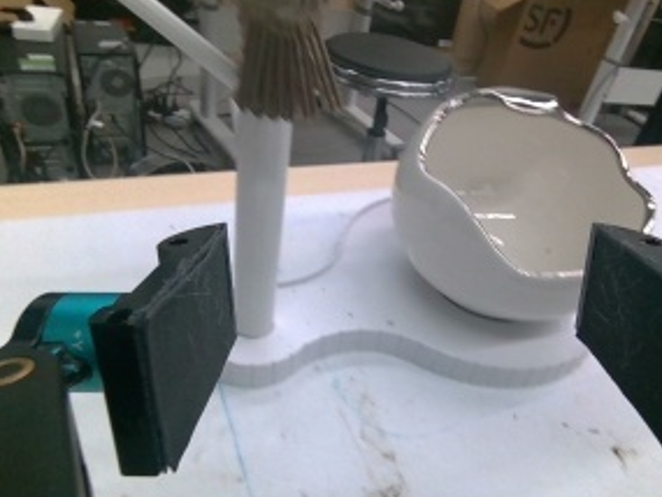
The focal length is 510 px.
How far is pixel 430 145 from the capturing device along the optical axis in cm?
26.4

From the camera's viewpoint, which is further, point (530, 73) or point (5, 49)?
point (530, 73)

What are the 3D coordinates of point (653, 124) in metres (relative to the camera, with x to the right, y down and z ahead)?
(0.864, -0.333, 1.290)

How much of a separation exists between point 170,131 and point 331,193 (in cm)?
150.7

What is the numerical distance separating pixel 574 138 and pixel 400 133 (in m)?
1.799

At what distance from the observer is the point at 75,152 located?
1340 millimetres

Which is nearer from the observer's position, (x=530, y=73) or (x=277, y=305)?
(x=277, y=305)

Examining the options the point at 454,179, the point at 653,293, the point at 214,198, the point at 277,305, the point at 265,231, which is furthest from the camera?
the point at 214,198

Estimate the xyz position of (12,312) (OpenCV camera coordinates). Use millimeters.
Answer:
(-157, 32, 258)

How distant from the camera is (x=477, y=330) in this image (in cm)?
27.0

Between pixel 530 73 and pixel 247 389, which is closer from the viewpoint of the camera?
pixel 247 389

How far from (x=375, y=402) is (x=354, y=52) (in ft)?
3.315

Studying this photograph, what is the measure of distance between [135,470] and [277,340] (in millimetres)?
173

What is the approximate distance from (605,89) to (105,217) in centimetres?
228.8

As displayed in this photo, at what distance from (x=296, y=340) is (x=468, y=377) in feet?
0.296

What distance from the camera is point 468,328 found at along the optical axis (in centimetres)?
27.1

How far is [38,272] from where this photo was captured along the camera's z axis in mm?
282

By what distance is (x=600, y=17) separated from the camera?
86.71 inches

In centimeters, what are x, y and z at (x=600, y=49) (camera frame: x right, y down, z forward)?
(127.0, -93.7, 229.1)

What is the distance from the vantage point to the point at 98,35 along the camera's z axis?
4.849 ft

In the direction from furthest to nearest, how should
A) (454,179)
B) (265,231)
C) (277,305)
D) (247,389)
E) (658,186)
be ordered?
(658,186) → (454,179) → (277,305) → (247,389) → (265,231)

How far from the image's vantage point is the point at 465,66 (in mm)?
2744

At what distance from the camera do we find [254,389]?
0.239 m
